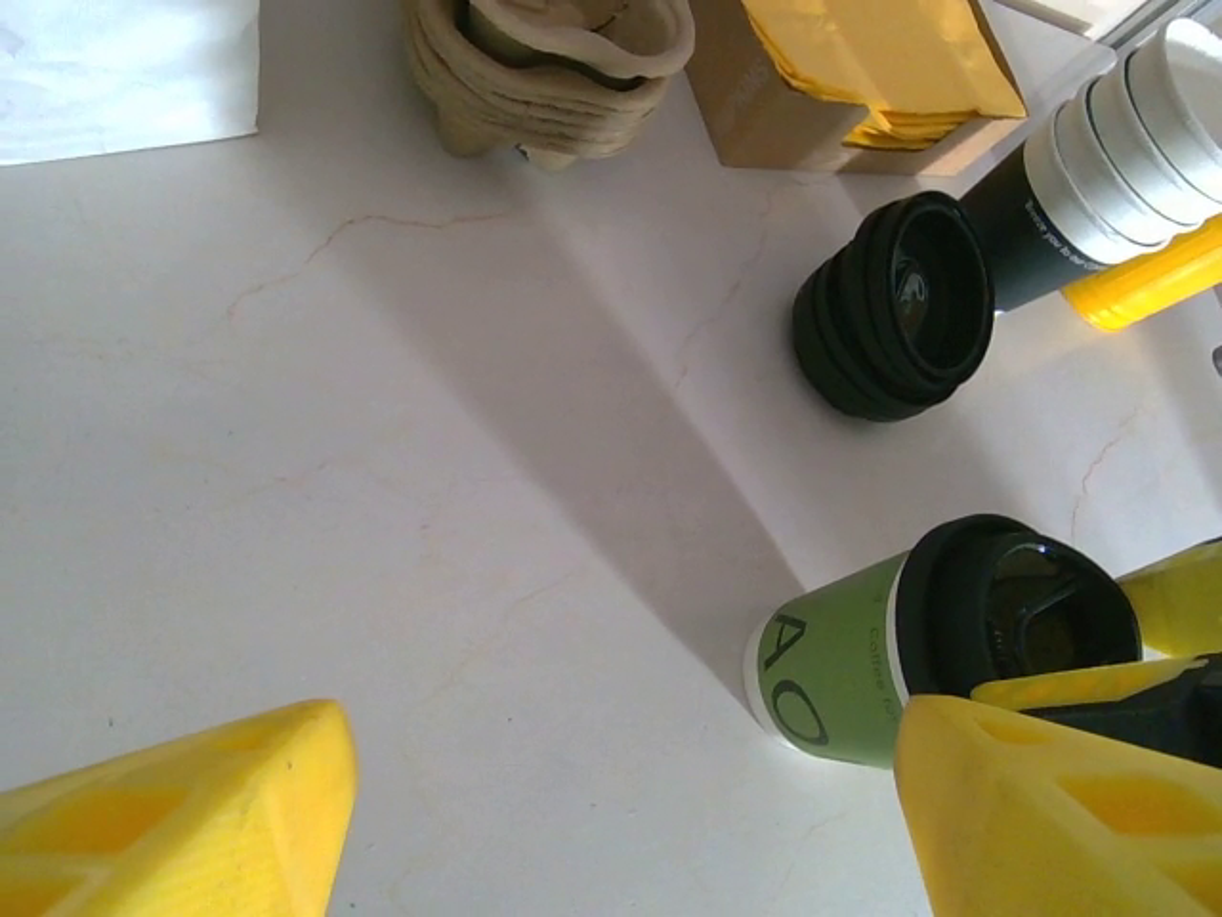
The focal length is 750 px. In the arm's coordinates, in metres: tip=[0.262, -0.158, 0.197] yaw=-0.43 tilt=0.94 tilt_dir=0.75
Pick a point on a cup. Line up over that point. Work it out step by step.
Cup: pixel (850, 660)
Spot straight below the gripper: (372, 757)
Offset right in the picture ≈ 0.132 m
Offset up in the picture ≈ 0.027 m
Picture right, in the arm's axes = (cos(yaw), sin(yaw)) = (cos(-0.43), sin(-0.43)) = (0.909, -0.417)
Picture up, in the arm's axes = (-sin(yaw), cos(yaw)) = (0.417, 0.909)
Move = offset right × picture right + offset up × picture up = 0.132 × (0.909, -0.417) + 0.027 × (0.417, 0.909) = (0.131, -0.031) m
New position = tip + move = (0.262, -0.158) + (0.131, -0.031) = (0.393, -0.189) m
Length of the move = √(0.131² + (-0.031)²) = 0.135 m
Already lined up (within 0.02 m)? 0.135 ≥ 0.02, so no
